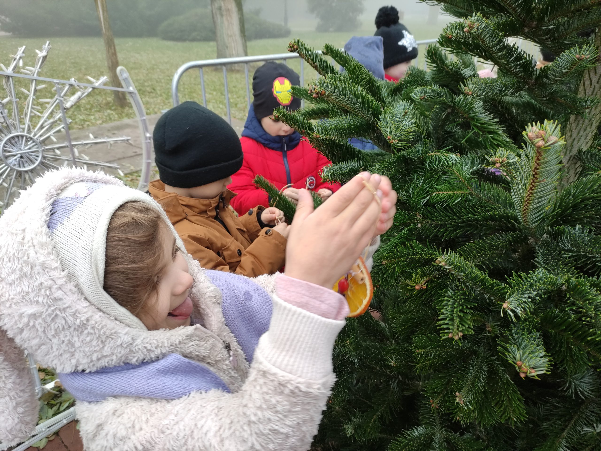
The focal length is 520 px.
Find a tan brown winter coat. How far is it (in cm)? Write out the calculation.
Pixel: (223, 233)
Endpoints: (148, 191), (282, 265)
Apparent size = sqrt((282 - 148)^2 + (265 - 191)^2) = 153 px
True size ≈ 34.7 cm
Distance = focal length * true size / apparent size = 520 * 34.7 / 153 = 117.9 cm
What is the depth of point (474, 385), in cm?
62.4
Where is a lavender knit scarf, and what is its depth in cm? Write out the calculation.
Pixel: (176, 366)
Endpoints: (83, 400), (270, 303)
Apparent size = sqrt((270 - 83)^2 + (400 - 303)^2) = 211 px
True size ≈ 29.2 cm
Distance = focal length * true size / apparent size = 520 * 29.2 / 211 = 72.0 cm
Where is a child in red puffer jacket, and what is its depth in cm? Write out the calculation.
Pixel: (276, 145)
Endpoints: (268, 204), (271, 62)
Apparent size = sqrt((271 - 268)^2 + (204 - 62)^2) = 142 px
True size ≈ 46.1 cm
Distance = focal length * true size / apparent size = 520 * 46.1 / 142 = 168.8 cm
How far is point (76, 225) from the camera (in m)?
0.68
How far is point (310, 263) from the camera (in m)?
0.60
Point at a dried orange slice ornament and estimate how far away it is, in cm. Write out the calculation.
Pixel: (356, 288)
Endpoints: (356, 316), (359, 257)
Apparent size = sqrt((359 - 356)^2 + (316 - 257)^2) = 59 px
True size ≈ 8.0 cm
Distance = focal length * true size / apparent size = 520 * 8.0 / 59 = 70.5 cm
